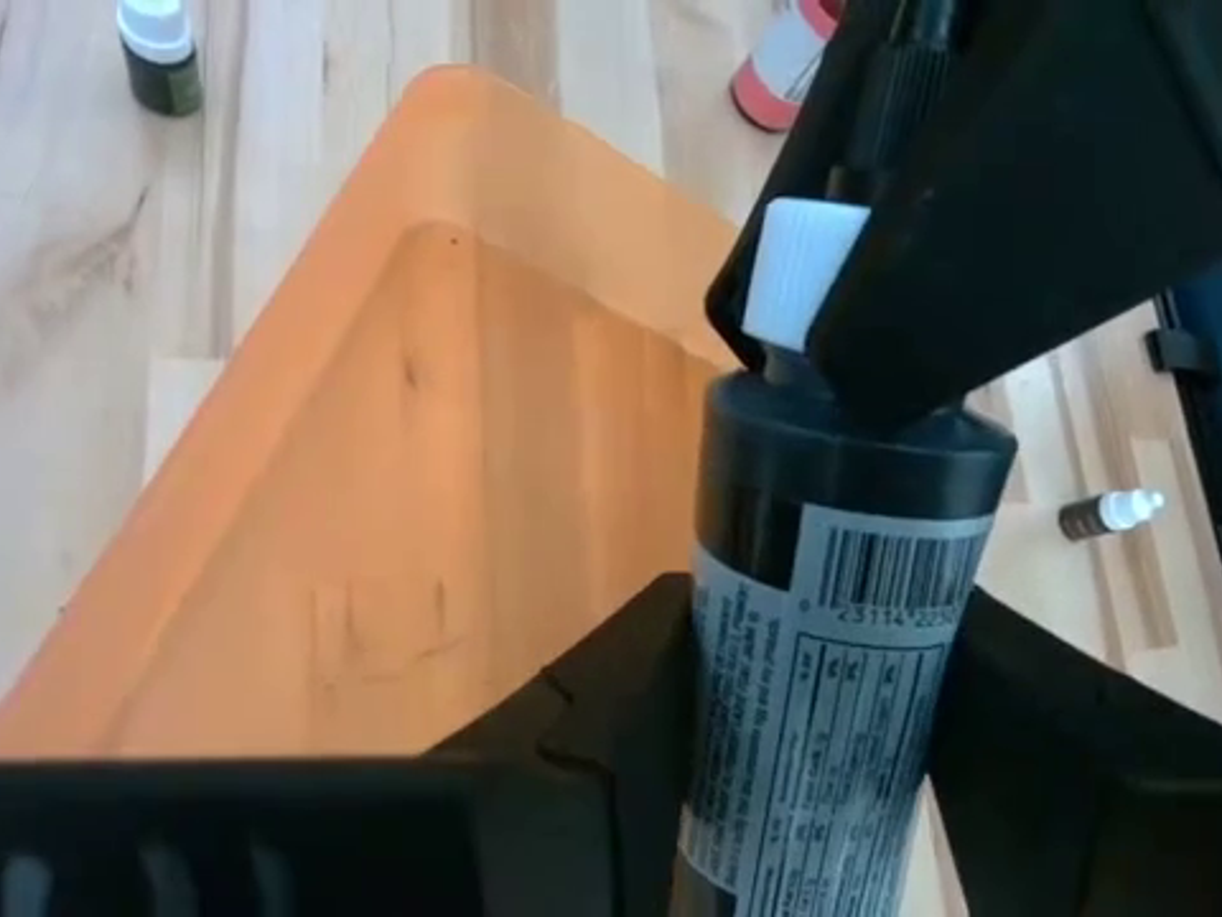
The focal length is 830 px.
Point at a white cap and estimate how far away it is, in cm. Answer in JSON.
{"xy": [810, 227], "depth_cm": 7.8}
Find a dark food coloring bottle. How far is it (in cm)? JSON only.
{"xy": [176, 87], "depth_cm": 25.5}
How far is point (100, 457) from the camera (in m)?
0.230
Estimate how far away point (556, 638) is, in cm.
27.6
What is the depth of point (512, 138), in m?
0.265
